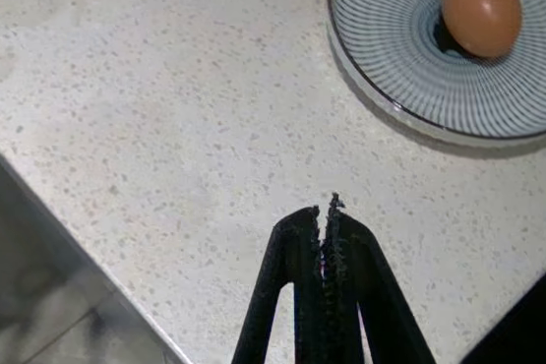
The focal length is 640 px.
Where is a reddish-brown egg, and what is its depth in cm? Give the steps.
Pixel: (480, 6)
Edge pixels: (442, 10), (520, 10)
Size in the image = 520 − 442 = 78 px
True size ≈ 4.4 cm
Distance from the camera = focal length × true size / size in the image = 640 × 4.4 / 78 = 36.1 cm
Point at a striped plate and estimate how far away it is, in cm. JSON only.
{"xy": [476, 101], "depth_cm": 38.1}
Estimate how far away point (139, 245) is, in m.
0.343
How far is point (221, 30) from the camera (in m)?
0.385
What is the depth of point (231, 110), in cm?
36.9
